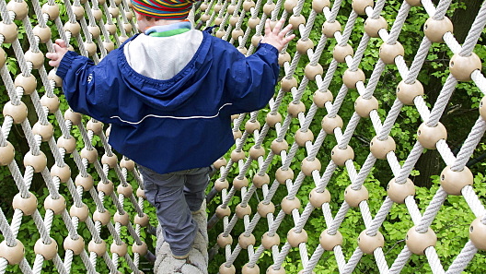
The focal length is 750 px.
Let me know the depth of pixel (179, 21).
Options: 74 cm | 186 cm | 117 cm | 46 cm
186 cm
Let me know the depth of the child walking on rope at pixel (170, 90).
Options: 181 cm | 46 cm | 91 cm
181 cm
Let me know the depth of the gray trousers at pixel (177, 203).
Options: 209 cm | 111 cm
209 cm
